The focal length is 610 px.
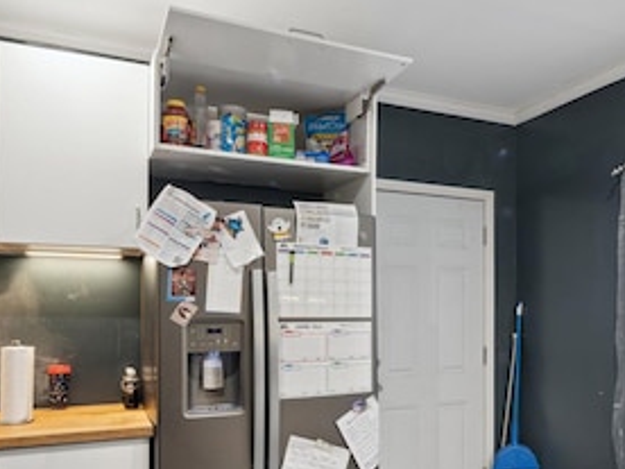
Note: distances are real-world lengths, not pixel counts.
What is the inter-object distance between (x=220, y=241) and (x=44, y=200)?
2.22 ft

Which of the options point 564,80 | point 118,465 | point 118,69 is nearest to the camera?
point 118,465

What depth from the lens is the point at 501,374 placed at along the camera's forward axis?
3486 millimetres

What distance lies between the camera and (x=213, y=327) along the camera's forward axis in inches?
91.9

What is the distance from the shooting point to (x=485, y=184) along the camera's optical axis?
3627 millimetres

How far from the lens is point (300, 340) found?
7.89 ft

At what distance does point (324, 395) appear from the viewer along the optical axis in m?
2.41

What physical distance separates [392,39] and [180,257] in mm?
1379

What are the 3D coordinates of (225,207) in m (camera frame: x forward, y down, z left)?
(2.40, -0.09, 0.30)

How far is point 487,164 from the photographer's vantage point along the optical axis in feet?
12.0

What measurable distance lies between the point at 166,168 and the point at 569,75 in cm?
206

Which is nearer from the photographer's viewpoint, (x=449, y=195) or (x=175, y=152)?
(x=175, y=152)

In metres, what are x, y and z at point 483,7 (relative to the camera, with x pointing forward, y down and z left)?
(2.53, -0.90, -0.71)

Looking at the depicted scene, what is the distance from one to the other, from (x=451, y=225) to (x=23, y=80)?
217cm

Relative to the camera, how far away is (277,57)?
2527 millimetres

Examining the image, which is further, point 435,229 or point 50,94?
point 435,229

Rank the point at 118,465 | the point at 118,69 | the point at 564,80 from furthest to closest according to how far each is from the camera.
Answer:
the point at 564,80, the point at 118,69, the point at 118,465

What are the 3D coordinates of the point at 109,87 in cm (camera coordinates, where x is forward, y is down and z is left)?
(262, -55, 75)

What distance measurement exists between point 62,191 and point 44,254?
420 millimetres

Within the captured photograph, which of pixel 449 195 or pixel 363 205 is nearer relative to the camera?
pixel 363 205

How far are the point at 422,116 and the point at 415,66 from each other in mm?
451

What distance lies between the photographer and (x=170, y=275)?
231cm

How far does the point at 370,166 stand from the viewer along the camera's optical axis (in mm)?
2671
